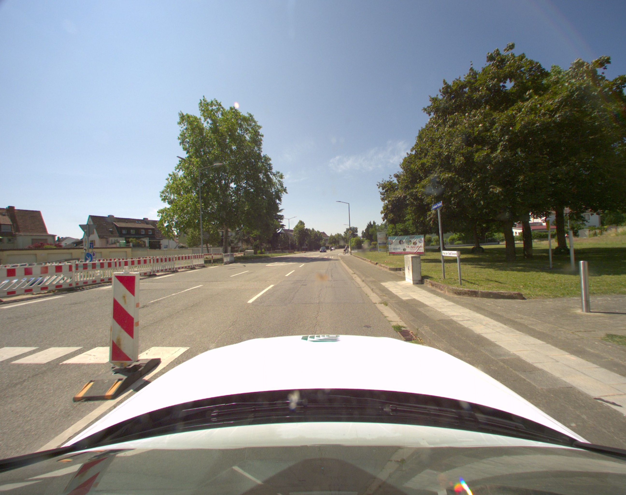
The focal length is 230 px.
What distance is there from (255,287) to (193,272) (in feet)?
26.8

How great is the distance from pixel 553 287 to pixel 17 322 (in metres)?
12.8

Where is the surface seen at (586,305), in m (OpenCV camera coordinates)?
(5.22, 1.14, 4.54)

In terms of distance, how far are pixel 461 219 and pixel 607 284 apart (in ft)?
27.6

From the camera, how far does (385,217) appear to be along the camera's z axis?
58.9 ft

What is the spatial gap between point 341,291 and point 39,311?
819 cm

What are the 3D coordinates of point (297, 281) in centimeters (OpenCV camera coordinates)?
(-90, 155, 1045)

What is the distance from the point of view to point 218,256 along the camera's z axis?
40551 millimetres

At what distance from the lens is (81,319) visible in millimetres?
5243

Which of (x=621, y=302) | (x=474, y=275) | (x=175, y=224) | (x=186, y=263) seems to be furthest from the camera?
(x=175, y=224)

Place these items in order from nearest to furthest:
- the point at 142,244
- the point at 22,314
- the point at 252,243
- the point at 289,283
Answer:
the point at 22,314 < the point at 289,283 < the point at 142,244 < the point at 252,243

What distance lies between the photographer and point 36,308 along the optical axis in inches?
253

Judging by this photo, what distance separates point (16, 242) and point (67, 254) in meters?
22.3

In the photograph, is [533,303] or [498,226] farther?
[498,226]

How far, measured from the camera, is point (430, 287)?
7352 millimetres

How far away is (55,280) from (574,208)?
28956mm

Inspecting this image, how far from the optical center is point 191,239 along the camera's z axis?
44.0 m

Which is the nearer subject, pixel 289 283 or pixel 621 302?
pixel 621 302

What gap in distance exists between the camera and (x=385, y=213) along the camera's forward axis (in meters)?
17.8

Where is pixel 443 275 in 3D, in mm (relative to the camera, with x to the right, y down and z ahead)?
(4419, 1019, 8233)

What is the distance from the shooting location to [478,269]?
30.2 ft

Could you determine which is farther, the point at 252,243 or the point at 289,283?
the point at 252,243

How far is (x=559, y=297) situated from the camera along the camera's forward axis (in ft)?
17.2
